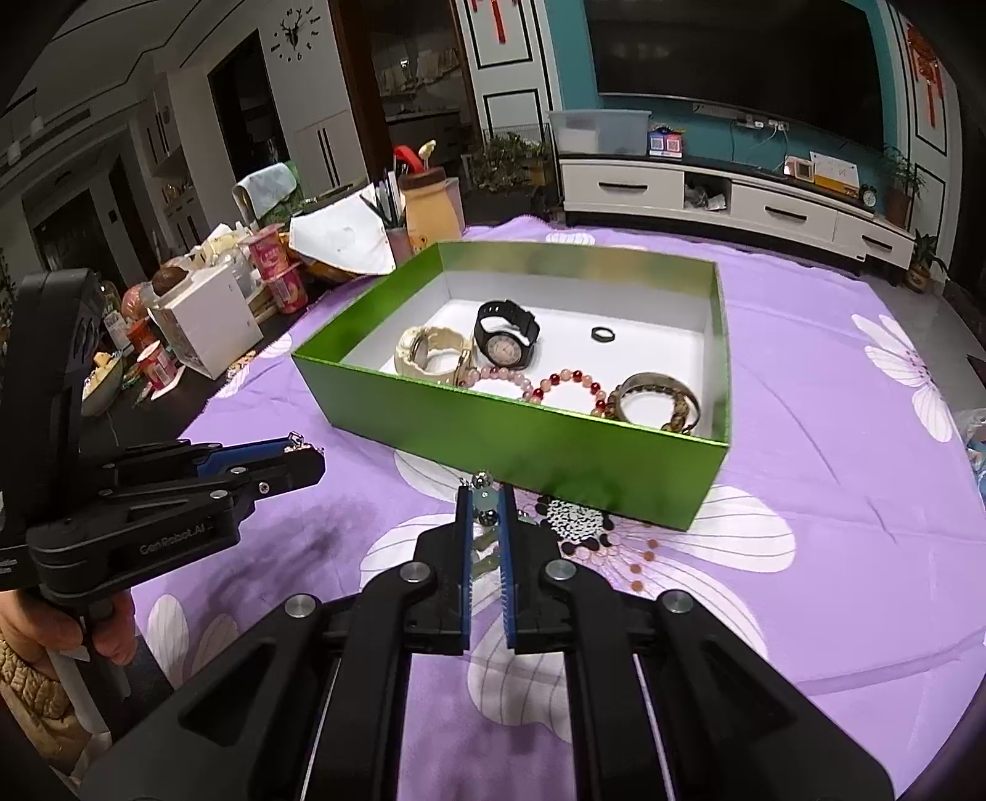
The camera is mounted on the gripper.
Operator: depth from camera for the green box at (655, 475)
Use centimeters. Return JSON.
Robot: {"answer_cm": 16.2}
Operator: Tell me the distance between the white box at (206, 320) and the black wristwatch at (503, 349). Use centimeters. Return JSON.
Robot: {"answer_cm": 37.6}
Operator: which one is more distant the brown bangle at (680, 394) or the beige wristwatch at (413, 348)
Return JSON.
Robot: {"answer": "beige wristwatch"}
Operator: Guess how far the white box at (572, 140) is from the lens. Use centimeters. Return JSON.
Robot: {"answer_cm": 145.9}
